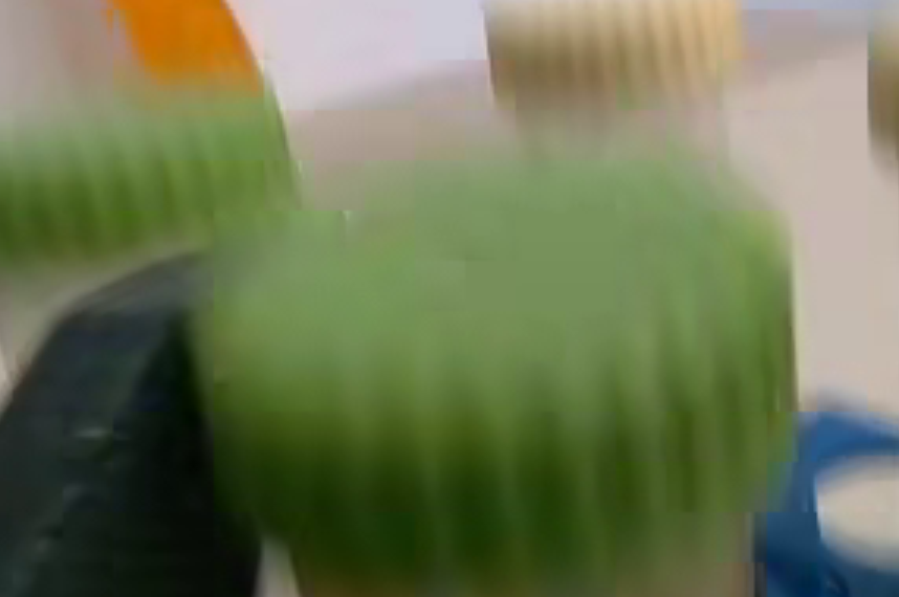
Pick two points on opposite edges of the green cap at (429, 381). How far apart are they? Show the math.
Real size: about 3.6 cm
Opposite edges: (210, 400), (792, 350)
Size in the image = sqrt((792 - 210)^2 + (400 - 350)^2) = 584 px
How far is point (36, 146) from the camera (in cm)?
10.9
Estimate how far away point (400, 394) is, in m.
0.066
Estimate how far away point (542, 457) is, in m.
0.066
